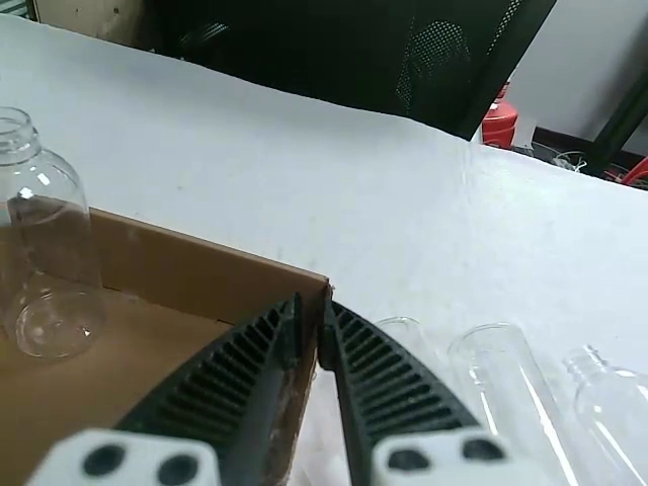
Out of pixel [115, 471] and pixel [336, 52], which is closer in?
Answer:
pixel [115, 471]
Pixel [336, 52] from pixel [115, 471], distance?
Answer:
roughly 19.6 inches
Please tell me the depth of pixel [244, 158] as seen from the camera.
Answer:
roughly 14.0 inches
